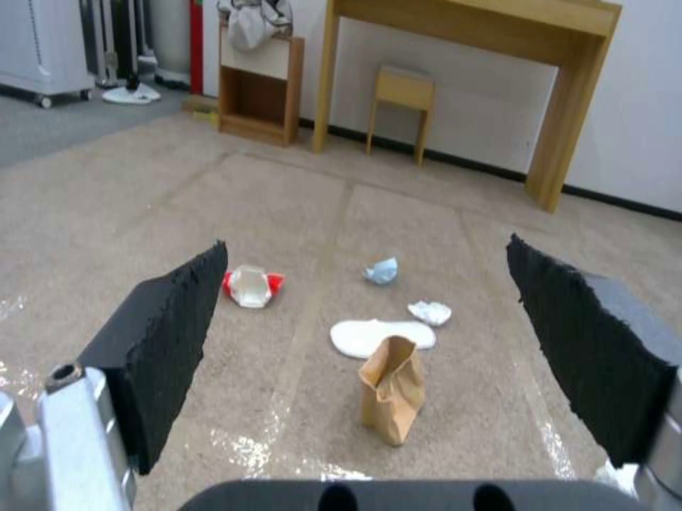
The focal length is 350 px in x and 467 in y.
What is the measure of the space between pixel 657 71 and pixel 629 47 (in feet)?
0.66

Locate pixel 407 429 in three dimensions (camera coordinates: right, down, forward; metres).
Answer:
(0.127, 0.252, 0.665)

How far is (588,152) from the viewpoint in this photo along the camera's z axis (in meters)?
2.23

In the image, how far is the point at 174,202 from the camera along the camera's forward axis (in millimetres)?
1237

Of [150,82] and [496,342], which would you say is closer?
[496,342]

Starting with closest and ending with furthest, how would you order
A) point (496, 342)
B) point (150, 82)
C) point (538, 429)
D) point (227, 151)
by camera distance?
point (538, 429), point (496, 342), point (227, 151), point (150, 82)

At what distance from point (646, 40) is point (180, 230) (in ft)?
8.63

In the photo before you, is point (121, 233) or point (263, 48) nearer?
point (121, 233)

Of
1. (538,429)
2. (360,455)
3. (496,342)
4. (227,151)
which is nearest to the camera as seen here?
(360,455)

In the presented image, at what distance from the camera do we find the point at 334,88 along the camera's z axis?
92.66 inches

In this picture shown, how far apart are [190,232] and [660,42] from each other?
266.0 centimetres

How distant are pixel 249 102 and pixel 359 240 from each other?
4.316 feet

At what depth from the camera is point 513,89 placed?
7.243ft

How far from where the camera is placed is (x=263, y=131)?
1.96 metres

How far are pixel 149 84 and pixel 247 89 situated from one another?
1068 mm

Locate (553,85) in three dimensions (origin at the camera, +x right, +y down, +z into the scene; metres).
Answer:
(1.333, -0.805, 2.168)

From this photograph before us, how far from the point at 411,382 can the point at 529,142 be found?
2.06 m

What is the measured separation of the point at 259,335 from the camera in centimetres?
80.1

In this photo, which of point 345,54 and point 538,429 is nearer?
point 538,429

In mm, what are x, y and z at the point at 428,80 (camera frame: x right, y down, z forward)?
(507, -771, 2025)

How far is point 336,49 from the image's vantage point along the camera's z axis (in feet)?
7.06

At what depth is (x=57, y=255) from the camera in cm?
89.9

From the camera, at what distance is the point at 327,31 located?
1.81 metres
